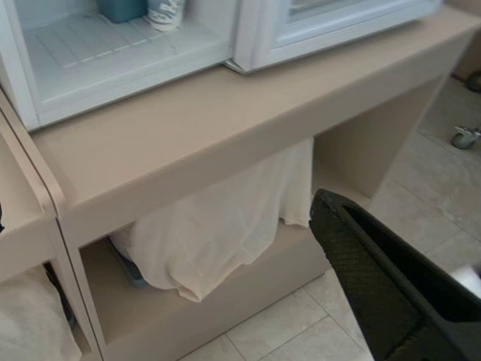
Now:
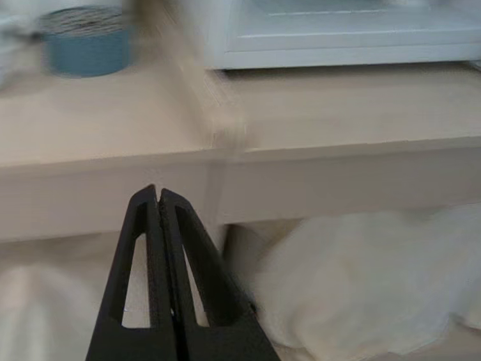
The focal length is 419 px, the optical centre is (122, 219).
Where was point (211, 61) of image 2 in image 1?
[28, 125]
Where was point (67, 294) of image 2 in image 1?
out of view
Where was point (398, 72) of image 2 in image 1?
[174, 84]
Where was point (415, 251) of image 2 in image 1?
[235, 192]
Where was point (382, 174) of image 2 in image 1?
[175, 179]
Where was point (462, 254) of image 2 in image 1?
[267, 183]
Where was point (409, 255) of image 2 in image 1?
[232, 196]
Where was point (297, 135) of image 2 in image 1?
[106, 177]
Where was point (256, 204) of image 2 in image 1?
[96, 228]
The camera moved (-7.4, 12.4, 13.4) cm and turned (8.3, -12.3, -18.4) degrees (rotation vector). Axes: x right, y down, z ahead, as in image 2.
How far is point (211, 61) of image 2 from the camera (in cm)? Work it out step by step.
In image 1: (28, 125)
Lens distortion: small
Corrected for the turn = (28, 125) rotated by (-8.3, 12.3, 18.4) degrees = (143, 178)
Disparity in y = 178 - 61 = 117 px
Pixels from centre = 178 - 219 = -41 px
Depth = (focal length · move down - pixels from centre · move ahead) / disparity = (419 · 12.4 - (-41) · 13.4) / 117 = (5195.6 - (-549.4)) / 117 = 5745 / 117 = 49.1 cm
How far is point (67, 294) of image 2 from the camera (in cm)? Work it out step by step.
In image 1: out of view, so can't triangulate
Depth ≈ 67.9 cm
